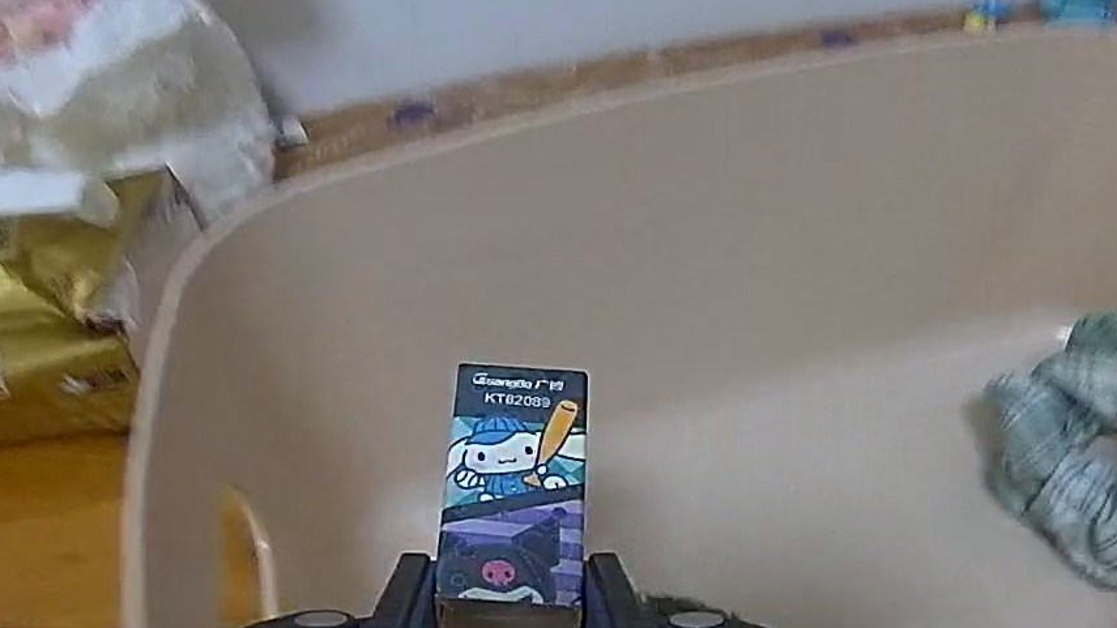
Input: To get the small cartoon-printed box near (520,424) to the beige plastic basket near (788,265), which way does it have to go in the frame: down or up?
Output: Up
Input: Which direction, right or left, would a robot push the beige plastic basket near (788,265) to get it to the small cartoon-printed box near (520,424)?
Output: Left
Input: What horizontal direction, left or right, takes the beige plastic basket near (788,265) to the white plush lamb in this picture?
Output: Left
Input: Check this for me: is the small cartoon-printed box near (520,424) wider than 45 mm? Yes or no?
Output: No
